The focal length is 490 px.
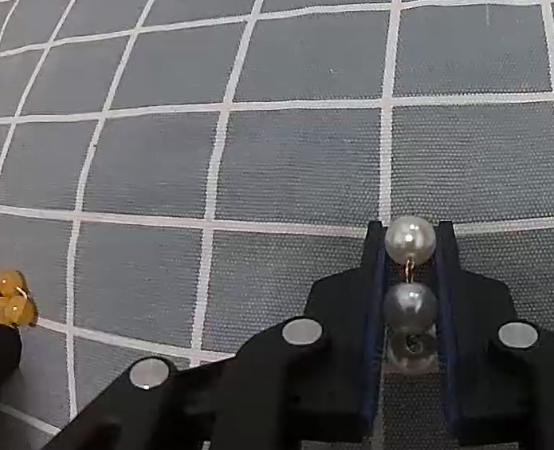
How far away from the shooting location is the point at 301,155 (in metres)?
0.138

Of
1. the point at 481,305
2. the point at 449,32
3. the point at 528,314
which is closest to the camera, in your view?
the point at 481,305

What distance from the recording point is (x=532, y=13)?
0.415 ft

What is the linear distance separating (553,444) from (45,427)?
6.02 inches

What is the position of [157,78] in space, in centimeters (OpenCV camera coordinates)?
(-4.4, -4.8, 16.4)

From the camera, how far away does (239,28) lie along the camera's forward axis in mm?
159

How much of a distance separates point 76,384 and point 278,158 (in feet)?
0.323

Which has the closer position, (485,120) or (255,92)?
(485,120)

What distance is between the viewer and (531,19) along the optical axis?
0.126 metres

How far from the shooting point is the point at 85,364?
144 mm

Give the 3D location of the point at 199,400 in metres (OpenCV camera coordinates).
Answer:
(-0.014, 0.028, 0.075)

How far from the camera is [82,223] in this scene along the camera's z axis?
15.6 cm

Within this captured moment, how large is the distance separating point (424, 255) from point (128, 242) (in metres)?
0.089

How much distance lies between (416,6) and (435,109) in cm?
3.9

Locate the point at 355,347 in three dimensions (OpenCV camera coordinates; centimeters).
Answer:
(1.2, 2.0, 7.9)

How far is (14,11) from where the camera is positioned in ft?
0.704

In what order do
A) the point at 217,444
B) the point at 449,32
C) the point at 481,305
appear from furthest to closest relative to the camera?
the point at 449,32, the point at 481,305, the point at 217,444

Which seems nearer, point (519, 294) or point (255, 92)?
point (519, 294)

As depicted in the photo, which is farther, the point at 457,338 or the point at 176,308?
the point at 176,308

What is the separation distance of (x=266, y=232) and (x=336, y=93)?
0.149 ft

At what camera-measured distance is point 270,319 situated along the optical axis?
12.9cm

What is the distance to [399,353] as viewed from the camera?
11.4 centimetres

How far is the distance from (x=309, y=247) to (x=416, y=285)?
31mm
